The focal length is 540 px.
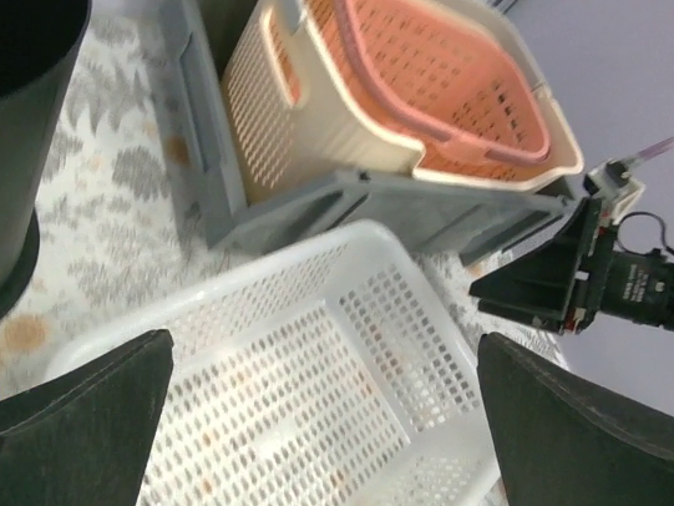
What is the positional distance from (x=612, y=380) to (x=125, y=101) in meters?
0.783

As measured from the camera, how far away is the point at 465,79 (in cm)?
72.2

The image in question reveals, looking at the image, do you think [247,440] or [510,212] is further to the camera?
[510,212]

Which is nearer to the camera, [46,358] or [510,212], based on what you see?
[46,358]

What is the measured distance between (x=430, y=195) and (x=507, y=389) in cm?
40.0

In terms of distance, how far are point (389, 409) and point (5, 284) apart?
14.98 inches

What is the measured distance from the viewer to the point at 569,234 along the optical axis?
0.438 m

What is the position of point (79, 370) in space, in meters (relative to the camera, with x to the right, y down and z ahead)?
(-0.053, 0.024, 0.107)

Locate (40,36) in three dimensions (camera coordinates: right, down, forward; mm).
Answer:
(-166, -120, 299)

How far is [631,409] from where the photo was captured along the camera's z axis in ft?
0.296

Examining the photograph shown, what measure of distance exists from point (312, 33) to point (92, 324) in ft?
0.981

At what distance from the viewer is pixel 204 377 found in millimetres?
469

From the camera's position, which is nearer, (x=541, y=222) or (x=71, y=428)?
(x=71, y=428)

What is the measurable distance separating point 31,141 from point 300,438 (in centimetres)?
34.9

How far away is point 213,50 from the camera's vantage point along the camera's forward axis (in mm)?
611

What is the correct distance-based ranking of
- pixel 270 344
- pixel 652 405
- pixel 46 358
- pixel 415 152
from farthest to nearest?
pixel 652 405 → pixel 270 344 → pixel 415 152 → pixel 46 358

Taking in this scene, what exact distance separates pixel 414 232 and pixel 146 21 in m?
0.401

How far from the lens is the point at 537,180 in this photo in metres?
0.603

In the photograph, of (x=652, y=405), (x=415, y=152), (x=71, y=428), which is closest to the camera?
(x=71, y=428)

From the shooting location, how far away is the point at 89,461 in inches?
3.81

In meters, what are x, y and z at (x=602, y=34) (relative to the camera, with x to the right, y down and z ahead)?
(0.384, -0.316, 0.782)

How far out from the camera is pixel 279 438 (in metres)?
0.483

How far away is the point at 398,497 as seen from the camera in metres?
0.497
